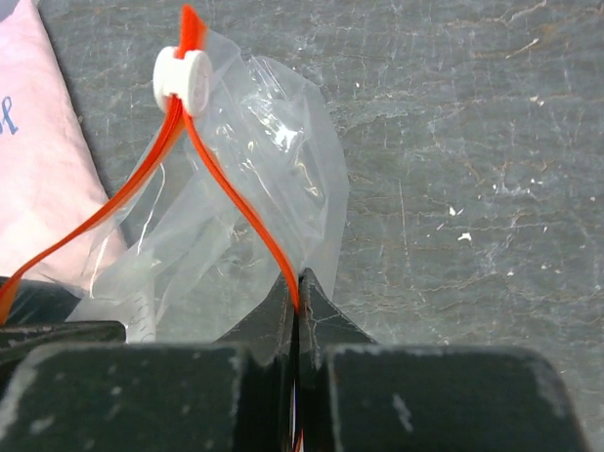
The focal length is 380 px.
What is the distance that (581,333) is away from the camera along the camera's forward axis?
0.29 meters

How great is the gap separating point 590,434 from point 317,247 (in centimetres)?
25.3

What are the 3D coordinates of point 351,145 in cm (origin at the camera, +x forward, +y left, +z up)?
(37.2, -4.8, 7.8)

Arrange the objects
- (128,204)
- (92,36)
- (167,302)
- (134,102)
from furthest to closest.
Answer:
(92,36)
(134,102)
(128,204)
(167,302)

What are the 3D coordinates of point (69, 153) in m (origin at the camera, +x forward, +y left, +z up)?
(0.417, 0.255, 0.080)

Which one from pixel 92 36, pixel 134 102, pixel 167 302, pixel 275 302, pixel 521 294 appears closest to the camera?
pixel 275 302

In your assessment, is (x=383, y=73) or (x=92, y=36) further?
(x=92, y=36)

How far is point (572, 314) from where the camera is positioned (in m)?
0.30

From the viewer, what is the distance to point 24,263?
39.3 centimetres

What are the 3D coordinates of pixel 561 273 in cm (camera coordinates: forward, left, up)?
(30.7, -21.1, -3.9)

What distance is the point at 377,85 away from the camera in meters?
0.38

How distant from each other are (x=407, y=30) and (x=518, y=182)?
189mm

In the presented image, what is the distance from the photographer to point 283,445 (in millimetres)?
75

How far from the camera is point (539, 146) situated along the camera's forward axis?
333mm

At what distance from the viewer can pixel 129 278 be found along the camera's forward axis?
385 millimetres

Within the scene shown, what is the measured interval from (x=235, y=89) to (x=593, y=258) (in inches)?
14.55

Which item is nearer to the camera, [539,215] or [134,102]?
[539,215]

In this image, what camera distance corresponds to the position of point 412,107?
0.37 metres

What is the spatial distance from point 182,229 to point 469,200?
278 millimetres

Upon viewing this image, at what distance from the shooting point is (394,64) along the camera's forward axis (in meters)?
0.38

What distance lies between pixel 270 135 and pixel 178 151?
107 millimetres

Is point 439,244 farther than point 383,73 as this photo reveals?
No

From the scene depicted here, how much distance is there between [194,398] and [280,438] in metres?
0.04
